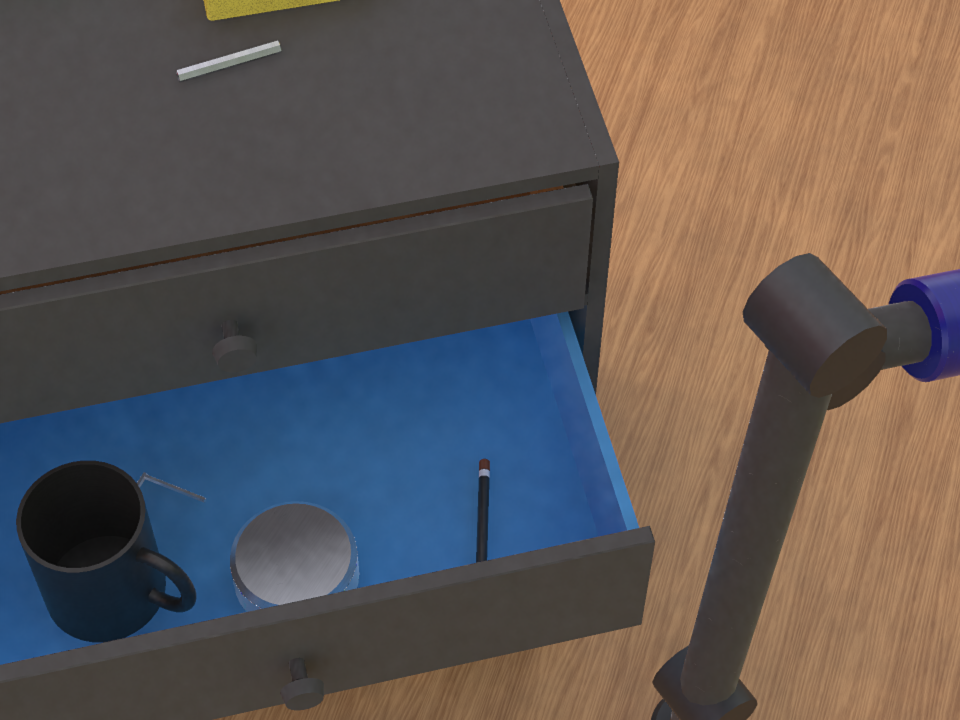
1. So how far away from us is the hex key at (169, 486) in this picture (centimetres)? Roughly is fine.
135cm
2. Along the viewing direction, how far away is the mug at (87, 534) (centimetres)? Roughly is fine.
132cm
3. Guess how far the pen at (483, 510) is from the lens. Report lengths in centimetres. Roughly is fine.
133cm
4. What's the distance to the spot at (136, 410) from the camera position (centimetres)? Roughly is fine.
139cm
